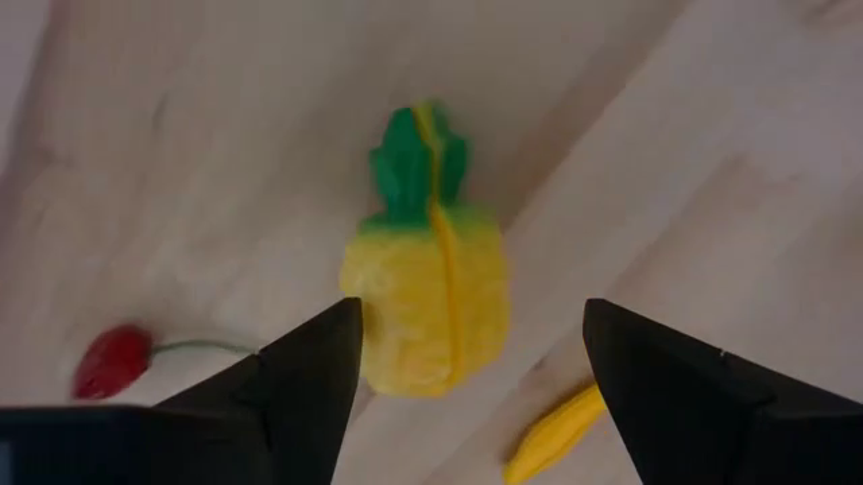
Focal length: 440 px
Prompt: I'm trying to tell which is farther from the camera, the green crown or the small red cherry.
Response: small red cherry

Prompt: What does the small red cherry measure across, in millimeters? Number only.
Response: 19

